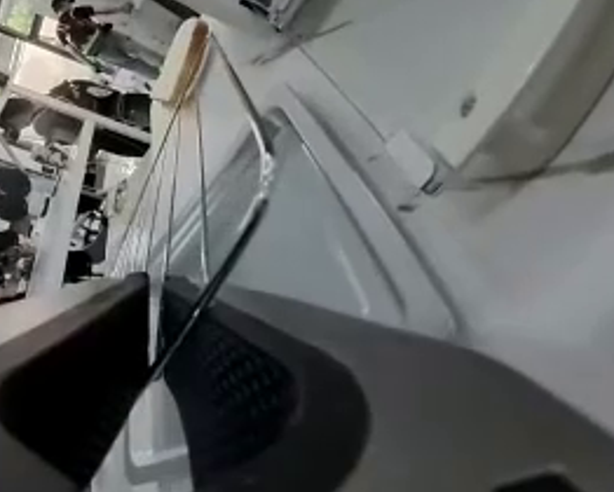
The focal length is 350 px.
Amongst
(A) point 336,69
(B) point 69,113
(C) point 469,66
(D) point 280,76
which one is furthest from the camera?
(B) point 69,113

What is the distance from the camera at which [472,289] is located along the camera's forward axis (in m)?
0.167

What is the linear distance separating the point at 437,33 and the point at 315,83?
0.337ft

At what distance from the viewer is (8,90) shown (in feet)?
3.405

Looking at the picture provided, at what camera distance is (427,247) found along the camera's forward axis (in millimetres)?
185

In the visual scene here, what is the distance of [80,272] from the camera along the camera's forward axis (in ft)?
5.507

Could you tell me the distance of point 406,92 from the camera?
20.2cm

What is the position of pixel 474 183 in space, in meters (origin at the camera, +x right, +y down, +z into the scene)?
(0.078, -0.024, 0.171)

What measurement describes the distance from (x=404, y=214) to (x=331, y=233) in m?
0.050

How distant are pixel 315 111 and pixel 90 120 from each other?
1.513 metres

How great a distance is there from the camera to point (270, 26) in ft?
0.871

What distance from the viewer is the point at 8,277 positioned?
4.432 feet

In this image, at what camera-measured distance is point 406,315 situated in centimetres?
18.8

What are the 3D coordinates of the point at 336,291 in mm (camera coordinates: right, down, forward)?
(17, 26, 221)

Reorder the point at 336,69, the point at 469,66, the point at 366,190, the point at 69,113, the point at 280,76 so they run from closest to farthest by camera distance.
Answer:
the point at 469,66
the point at 366,190
the point at 336,69
the point at 280,76
the point at 69,113

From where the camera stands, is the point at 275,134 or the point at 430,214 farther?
the point at 275,134

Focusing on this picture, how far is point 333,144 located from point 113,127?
1.570m

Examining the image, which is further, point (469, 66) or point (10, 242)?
point (10, 242)

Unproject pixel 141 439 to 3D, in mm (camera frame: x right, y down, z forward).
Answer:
(-136, 193, 321)

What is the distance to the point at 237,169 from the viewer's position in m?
0.306

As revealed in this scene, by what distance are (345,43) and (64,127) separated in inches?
69.82

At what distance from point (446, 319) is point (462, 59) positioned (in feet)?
0.407

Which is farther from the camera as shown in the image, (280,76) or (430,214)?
(280,76)
